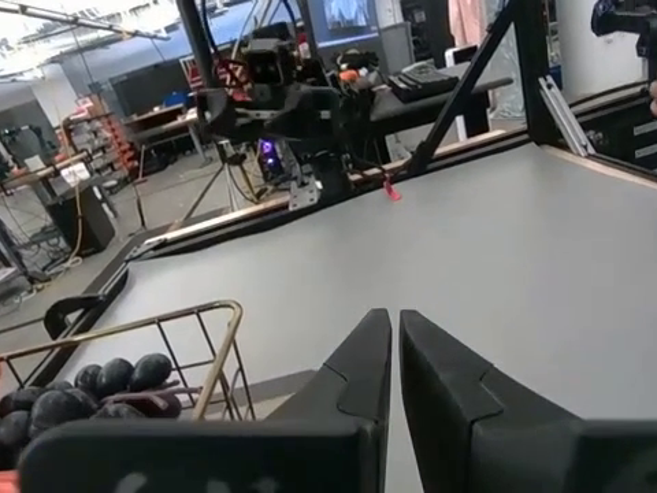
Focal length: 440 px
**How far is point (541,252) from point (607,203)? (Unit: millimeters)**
95 millimeters

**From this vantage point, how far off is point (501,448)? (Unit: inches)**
1.9 inches

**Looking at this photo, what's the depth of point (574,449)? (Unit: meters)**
0.034 meters

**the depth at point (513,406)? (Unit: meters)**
0.059 meters

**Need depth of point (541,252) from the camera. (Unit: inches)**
13.8 inches

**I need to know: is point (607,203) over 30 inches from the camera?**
nope

